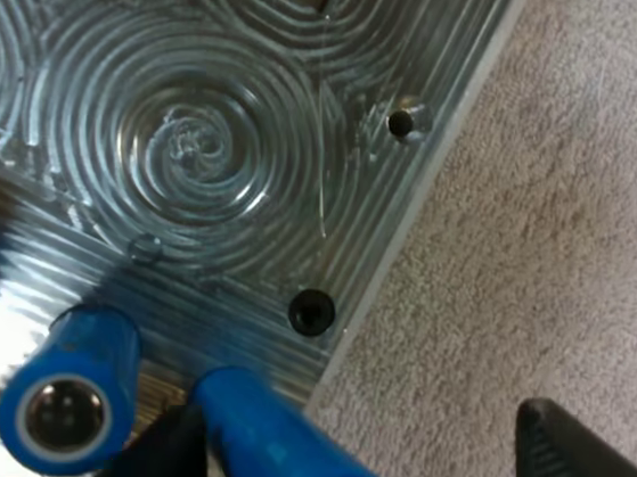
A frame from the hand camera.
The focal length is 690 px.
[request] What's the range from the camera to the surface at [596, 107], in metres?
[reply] 0.228 metres
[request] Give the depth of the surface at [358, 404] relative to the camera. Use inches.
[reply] 8.4 inches
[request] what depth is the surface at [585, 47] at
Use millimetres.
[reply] 225 millimetres
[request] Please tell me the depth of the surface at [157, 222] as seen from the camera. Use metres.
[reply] 0.143 metres
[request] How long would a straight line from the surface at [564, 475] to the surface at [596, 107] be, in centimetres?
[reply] 16.4 centimetres
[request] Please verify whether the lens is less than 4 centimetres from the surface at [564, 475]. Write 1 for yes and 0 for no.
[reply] 0
